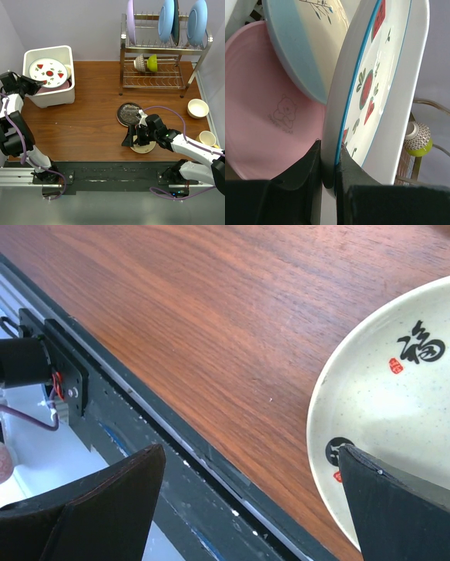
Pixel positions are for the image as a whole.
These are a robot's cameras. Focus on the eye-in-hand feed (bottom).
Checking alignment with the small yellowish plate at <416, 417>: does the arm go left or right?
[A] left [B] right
B
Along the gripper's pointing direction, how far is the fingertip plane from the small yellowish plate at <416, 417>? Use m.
0.009 m
